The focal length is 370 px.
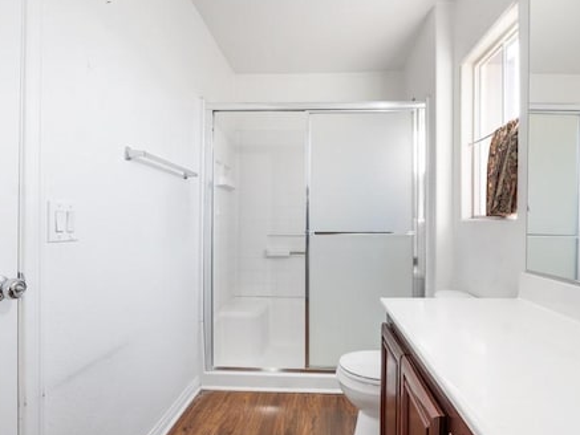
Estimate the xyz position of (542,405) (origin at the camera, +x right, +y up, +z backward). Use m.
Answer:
(0.42, -0.32, -0.59)

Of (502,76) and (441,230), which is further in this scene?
(441,230)

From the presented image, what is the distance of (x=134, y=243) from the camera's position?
1648 millimetres

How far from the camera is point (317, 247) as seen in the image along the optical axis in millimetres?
2542

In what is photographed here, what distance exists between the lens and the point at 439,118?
7.27 feet

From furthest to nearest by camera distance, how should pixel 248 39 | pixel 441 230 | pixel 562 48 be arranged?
pixel 248 39 → pixel 441 230 → pixel 562 48

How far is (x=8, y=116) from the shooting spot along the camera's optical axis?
3.35 feet

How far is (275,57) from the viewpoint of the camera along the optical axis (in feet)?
10.4

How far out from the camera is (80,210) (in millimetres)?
1296

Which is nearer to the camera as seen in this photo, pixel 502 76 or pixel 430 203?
pixel 502 76

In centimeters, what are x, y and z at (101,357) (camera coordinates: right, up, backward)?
(-71, -53, -142)

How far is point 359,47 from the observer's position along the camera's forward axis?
2.89m

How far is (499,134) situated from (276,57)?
6.88 feet

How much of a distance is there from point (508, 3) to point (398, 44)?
133 centimetres

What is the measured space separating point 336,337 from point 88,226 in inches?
70.1

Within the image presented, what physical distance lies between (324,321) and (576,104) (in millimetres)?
1920

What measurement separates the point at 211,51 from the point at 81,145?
1.80 metres

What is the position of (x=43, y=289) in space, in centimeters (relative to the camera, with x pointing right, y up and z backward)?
(-73, -22, -113)

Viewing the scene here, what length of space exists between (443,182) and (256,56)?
1.92 meters

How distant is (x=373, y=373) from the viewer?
65.6 inches

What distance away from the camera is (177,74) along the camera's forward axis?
213cm

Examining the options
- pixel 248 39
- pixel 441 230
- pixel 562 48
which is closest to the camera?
pixel 562 48

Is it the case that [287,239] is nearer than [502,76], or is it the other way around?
[502,76]
